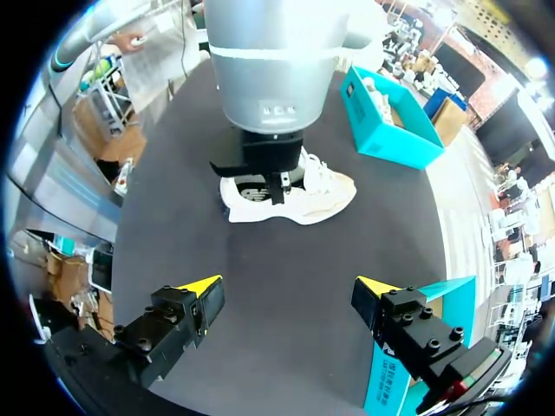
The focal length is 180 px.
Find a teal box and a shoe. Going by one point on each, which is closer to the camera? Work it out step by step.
Teal box: pixel (413, 146), depth ≈ 43.5 cm
Shoe: pixel (324, 191), depth ≈ 34.0 cm
Comparison: 34.0 < 43.5
Answer: shoe
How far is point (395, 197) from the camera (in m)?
0.47
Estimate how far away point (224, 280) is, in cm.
32.8
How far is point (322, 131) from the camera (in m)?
0.50
